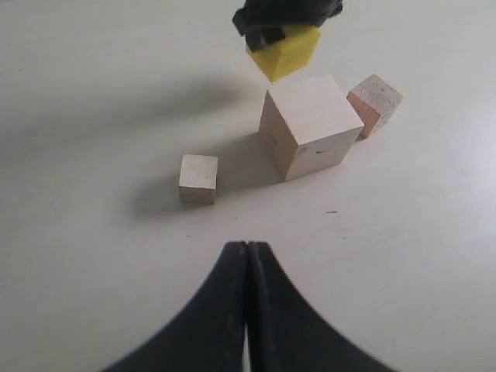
Would a 0.2 meters slot accommodate the tan cube at (311, 127) widthwise? (Y/N)
Y
